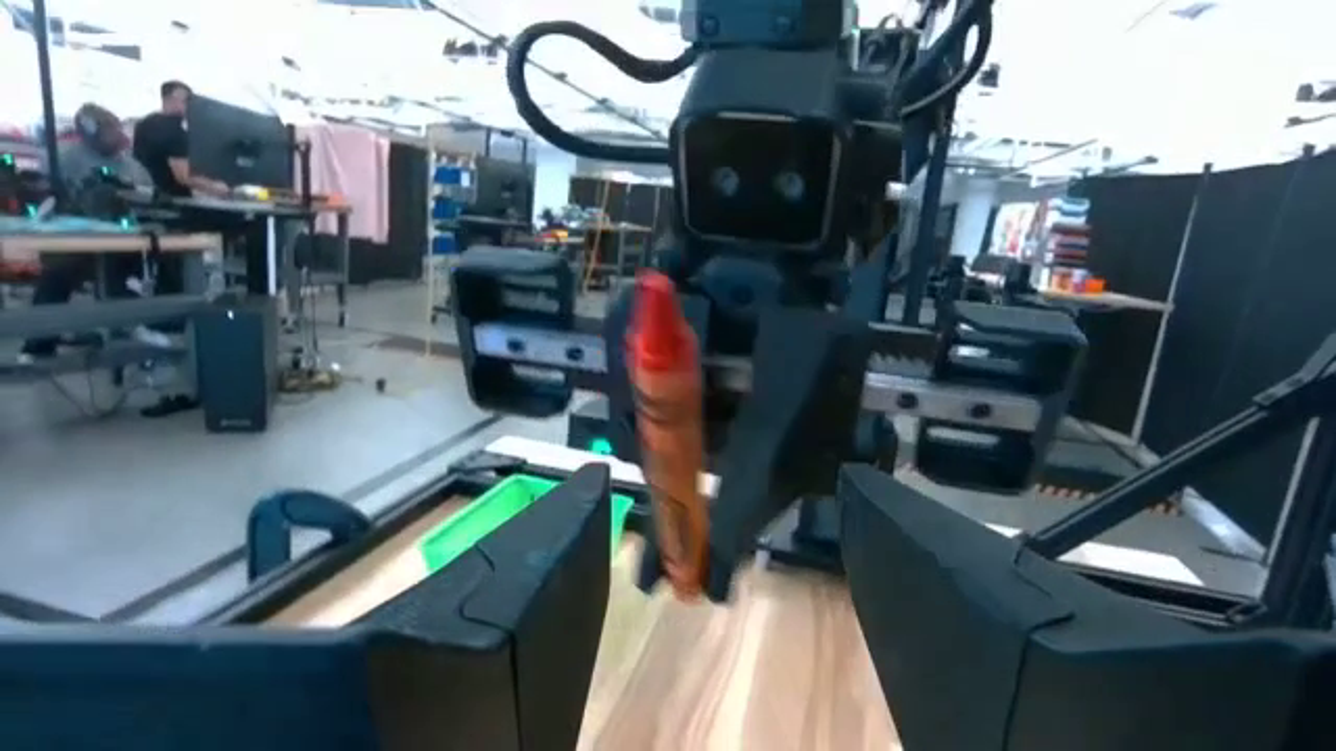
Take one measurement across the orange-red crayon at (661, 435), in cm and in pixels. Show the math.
Real size ≈ 1.0 cm
Edges: (639, 437), (701, 432)
Size in pixels = √((701 - 639)² + (437 - 432)²) = 62 px
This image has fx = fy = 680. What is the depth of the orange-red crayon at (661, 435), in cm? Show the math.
Distance from the camera = focal length × real size / size in pixels = 680 × 1.0 / 62 = 11.0 cm
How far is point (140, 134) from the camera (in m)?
3.289
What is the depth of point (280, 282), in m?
3.954
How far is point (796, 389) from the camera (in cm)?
17.1
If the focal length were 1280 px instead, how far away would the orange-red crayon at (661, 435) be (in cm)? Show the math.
Distance from the camera = focal length × real size / size in pixels = 1280 × 1.0 / 62 = 20.6 cm
